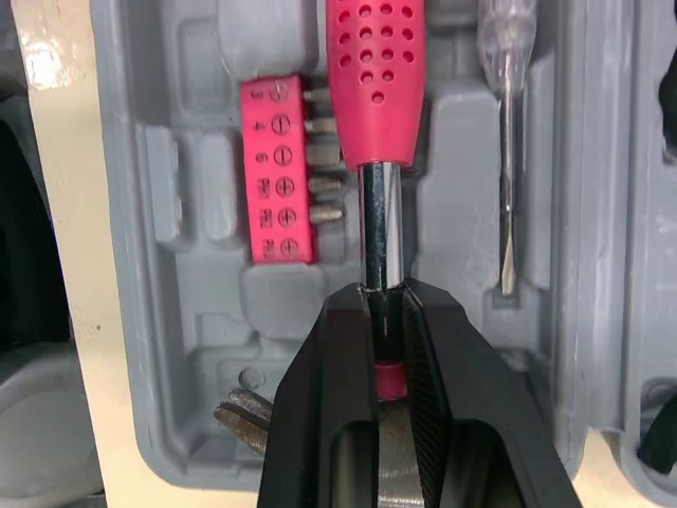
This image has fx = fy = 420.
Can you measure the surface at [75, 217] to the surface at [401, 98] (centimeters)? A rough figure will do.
That's roughly 11cm.
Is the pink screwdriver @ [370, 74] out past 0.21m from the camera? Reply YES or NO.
NO
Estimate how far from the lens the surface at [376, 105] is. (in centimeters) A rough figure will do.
Around 9cm.
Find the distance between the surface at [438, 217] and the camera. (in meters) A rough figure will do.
Close to 0.10m.
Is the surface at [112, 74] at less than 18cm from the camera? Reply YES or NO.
YES
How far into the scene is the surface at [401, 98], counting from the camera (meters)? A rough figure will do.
Maybe 0.09m.
